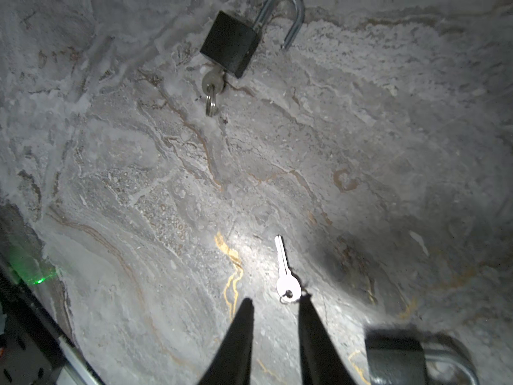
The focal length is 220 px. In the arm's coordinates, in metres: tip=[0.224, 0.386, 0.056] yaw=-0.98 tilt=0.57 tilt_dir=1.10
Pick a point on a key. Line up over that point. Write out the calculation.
Key: pixel (287, 284)
Going straight down, the gripper lands at: (295, 272)
Error right in the image ≈ -0.005 m
Error up in the image ≈ -0.007 m
Image right, in the arm's axes = (cos(yaw), sin(yaw)) = (cos(-0.98), sin(-0.98)) = (0.557, -0.830)
Image up, in the arm's axes = (-sin(yaw), cos(yaw)) = (0.830, 0.557)
Move = error right × image right + error up × image up = -0.005 × (0.557, -0.830) + (-0.007) × (0.830, 0.557) = (-0.009, 0.000) m
Target = tip + move = (0.224, 0.386) + (-0.009, 0.000) = (0.215, 0.386) m
Length of the move = √((-0.009)² + 0.000²) = 0.009 m
Already lined up (within 0.02 m)? 0.009 < 0.02, so yes
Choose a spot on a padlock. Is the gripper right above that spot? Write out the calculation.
Padlock: pixel (232, 40)
Going straight down, the gripper lands at: (295, 272)
Error right in the image ≈ -0.038 m
Error up in the image ≈ 0.140 m
Image right, in the arm's axes = (cos(yaw), sin(yaw)) = (cos(-0.98), sin(-0.98)) = (0.557, -0.830)
Image up, in the arm's axes = (-sin(yaw), cos(yaw)) = (0.830, 0.557)
Move = error right × image right + error up × image up = -0.038 × (0.557, -0.830) + 0.140 × (0.830, 0.557) = (0.095, 0.110) m
Target = tip + move = (0.224, 0.386) + (0.095, 0.110) = (0.319, 0.496) m
Length of the move = √(0.095² + 0.110²) = 0.145 m
Lined up (within 0.02 m)? 0.145 ≥ 0.02, so no
